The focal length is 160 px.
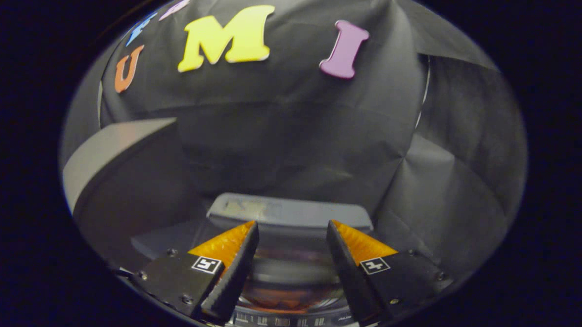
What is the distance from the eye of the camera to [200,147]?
0.560m

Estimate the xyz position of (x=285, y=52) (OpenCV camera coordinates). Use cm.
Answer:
(-2.0, -39.0, 36.6)

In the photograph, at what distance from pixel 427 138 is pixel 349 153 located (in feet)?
1.116

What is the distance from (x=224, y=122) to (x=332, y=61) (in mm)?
436

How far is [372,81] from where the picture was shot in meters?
0.421

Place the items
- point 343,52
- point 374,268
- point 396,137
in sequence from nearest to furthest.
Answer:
point 374,268
point 343,52
point 396,137

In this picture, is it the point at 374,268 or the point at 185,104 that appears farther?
the point at 185,104

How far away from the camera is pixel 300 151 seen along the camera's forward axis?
0.590m

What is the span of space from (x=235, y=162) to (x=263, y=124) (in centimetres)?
22.0

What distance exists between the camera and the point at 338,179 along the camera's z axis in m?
0.643

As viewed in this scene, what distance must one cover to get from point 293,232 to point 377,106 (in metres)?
0.524

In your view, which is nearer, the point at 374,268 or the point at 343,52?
the point at 374,268

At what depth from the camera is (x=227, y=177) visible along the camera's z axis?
0.656 metres

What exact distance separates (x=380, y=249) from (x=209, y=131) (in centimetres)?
61.0

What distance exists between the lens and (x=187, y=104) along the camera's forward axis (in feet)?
1.469

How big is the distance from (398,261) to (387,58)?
64.3 centimetres

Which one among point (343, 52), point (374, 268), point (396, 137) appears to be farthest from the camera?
point (396, 137)

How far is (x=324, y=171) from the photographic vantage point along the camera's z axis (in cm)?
63.3

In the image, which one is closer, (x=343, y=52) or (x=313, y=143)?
(x=343, y=52)

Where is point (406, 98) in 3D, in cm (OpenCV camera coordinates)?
(43.1, -28.1, 41.8)

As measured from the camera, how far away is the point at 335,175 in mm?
636

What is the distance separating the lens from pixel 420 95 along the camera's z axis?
1.287ft

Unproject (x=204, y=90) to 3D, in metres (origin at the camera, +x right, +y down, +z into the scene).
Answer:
(-0.300, -0.284, 0.425)
